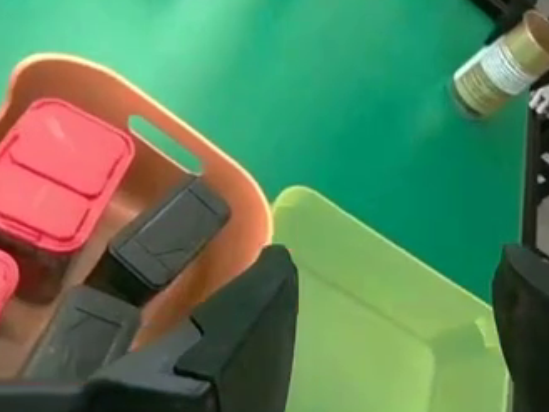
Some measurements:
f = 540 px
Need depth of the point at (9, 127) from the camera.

10.7 in

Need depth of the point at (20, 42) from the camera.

13.9 in

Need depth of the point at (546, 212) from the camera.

80.8 in

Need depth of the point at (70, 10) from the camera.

15.0 in

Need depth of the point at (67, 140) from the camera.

9.7 in

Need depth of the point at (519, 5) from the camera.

17.5 in

